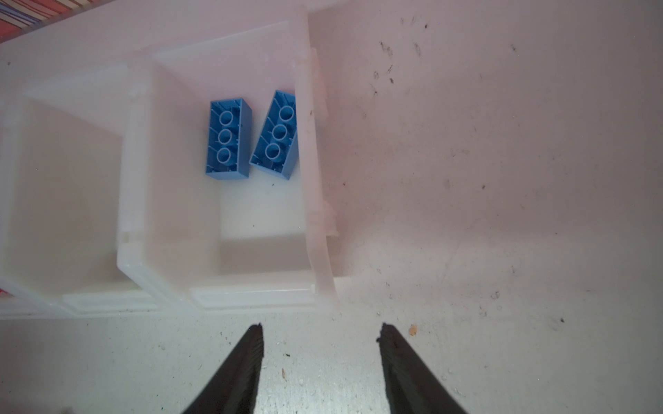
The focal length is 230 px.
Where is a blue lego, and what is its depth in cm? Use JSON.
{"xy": [229, 143], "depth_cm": 19.9}
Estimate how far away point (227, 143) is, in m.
0.198
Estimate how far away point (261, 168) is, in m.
0.190
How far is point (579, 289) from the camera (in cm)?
15.9
